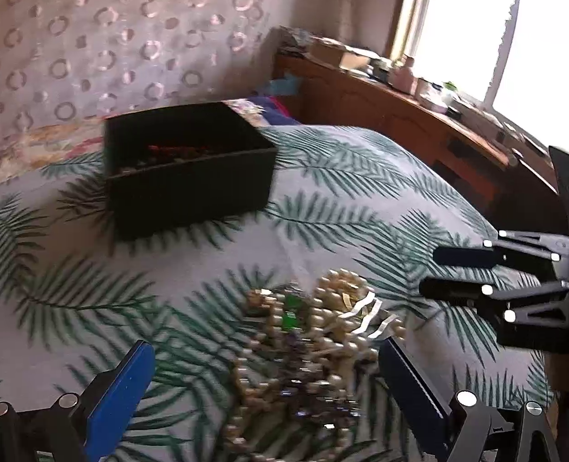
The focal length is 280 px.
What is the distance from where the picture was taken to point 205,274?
176 mm

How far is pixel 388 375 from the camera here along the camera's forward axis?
93mm

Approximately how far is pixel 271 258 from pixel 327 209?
83mm

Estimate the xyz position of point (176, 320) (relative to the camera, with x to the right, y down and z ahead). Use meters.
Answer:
(-0.062, 0.051, 0.147)

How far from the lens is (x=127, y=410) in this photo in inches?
2.73

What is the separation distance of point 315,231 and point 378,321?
0.293 feet

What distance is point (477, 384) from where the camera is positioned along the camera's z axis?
144 millimetres

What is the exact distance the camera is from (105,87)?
4.629 ft

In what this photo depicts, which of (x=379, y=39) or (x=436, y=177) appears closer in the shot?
(x=436, y=177)

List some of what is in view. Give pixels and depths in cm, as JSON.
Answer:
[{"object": "leaf-print cover", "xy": [41, 281], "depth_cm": 14.0}, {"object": "jewelry", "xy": [304, 353], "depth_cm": 12.8}, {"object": "black box", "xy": [189, 172], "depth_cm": 17.4}]

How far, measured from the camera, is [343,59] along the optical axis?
57.74 inches

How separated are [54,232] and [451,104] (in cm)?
179.6

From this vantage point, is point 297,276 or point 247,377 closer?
point 247,377

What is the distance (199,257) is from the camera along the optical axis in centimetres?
18.5

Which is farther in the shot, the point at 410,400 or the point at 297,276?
the point at 297,276

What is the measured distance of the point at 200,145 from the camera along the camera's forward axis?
0.911 feet

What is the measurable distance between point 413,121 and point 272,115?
69.0cm

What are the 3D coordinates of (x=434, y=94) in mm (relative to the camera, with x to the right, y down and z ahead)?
(839, -784, 1264)
